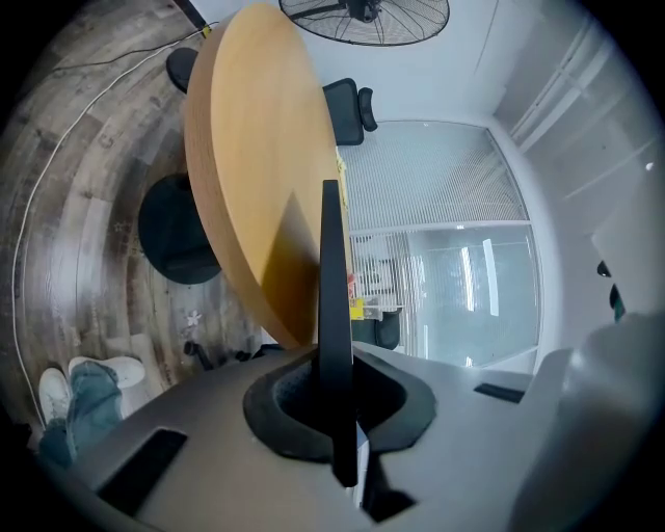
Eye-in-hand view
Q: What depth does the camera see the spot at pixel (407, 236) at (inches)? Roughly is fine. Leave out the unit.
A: 40
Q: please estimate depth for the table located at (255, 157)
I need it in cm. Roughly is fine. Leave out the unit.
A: 9
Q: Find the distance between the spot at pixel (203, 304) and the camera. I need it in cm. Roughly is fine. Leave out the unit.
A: 77
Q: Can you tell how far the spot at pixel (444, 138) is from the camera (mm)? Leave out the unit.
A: 1005
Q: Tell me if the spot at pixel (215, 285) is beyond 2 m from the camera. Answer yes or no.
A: no
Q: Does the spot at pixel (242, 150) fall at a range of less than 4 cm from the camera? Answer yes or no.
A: no
